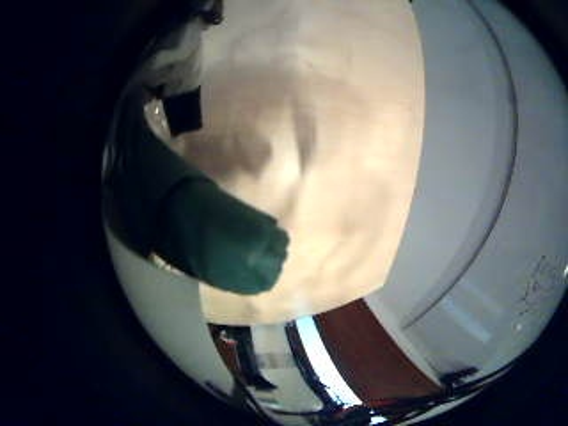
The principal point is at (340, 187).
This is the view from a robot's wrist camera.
which is deeper pixel (281, 222) or pixel (375, 219)
For pixel (281, 222) versus pixel (375, 219), the deeper object is pixel (375, 219).
Between pixel (375, 155) and pixel (336, 267), what's the distance in millimeters?
A string stretched from pixel (375, 155) to pixel (336, 267) would measure 179 millimeters.
What's the camera depth reading for pixel (336, 267) in millimeters?
The distance between the lens and pixel (336, 267) is 195 millimeters.
Find the distance between pixel (400, 229) and pixel (453, 205). Give it in millimeters.
The direct distance between pixel (400, 229) and pixel (453, 205) works out to 492 millimeters.
